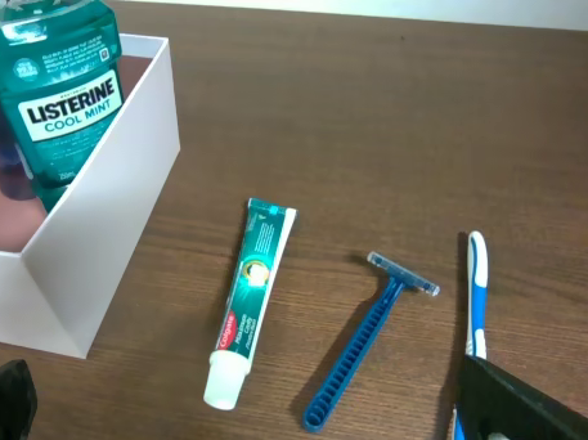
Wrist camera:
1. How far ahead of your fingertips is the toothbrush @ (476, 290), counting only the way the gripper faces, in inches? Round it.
5 inches
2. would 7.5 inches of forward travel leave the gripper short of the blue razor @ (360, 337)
No
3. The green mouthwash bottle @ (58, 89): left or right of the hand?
Left
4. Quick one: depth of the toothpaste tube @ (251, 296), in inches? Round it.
9 inches
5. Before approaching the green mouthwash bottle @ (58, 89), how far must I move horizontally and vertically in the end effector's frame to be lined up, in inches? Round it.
Left 4 inches and up 2 inches
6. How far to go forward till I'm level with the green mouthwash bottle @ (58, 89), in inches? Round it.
6 inches
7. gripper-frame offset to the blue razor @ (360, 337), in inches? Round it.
Right 3 inches, down 3 inches and forward 4 inches
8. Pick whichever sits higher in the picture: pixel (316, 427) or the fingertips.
The fingertips
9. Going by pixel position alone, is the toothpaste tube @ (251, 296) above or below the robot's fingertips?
Above
